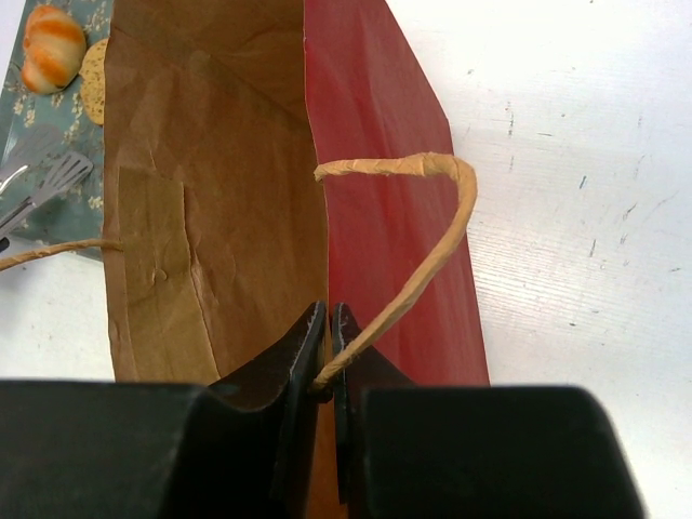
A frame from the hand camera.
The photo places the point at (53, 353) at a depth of 537 mm.
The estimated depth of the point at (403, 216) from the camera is 206 mm.
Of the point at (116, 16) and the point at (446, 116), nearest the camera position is the point at (116, 16).
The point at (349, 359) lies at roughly 94 mm from the camera.
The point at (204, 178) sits 271 mm from the camera.
